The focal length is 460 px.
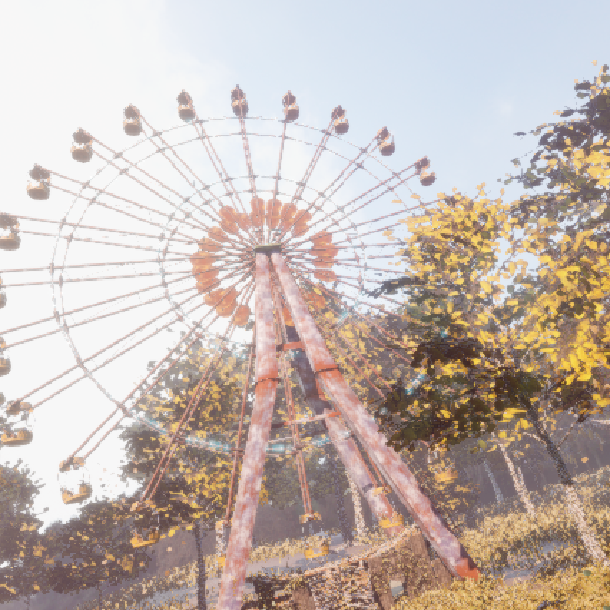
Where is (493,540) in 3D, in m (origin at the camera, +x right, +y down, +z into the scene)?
(18.30, 22.86, 42.94)

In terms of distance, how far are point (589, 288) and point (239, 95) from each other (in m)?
42.9

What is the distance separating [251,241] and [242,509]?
21.6 m

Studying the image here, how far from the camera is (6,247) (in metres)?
38.3

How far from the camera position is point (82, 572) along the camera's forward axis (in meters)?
41.2

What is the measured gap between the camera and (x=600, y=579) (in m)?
17.5

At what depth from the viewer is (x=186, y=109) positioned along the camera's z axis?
47.2m

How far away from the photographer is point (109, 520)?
44.6 metres

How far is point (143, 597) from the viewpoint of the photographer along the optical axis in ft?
174

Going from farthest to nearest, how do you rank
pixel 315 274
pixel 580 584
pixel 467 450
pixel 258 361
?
1. pixel 467 450
2. pixel 315 274
3. pixel 258 361
4. pixel 580 584

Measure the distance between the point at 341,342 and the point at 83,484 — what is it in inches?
1847

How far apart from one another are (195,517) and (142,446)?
1073 centimetres

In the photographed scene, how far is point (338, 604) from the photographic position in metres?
25.7

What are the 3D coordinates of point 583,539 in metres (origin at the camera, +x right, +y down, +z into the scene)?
(12.53, 10.53, 19.72)

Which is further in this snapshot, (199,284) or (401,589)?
(199,284)

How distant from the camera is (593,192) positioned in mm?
31446

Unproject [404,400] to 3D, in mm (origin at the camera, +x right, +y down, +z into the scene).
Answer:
(5149, 4913, 23153)

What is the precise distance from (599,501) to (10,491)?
6444 centimetres

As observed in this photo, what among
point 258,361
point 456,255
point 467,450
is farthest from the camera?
point 467,450

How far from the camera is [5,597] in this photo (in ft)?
154

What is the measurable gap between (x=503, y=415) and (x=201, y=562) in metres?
31.7

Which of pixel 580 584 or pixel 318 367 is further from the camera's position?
pixel 318 367
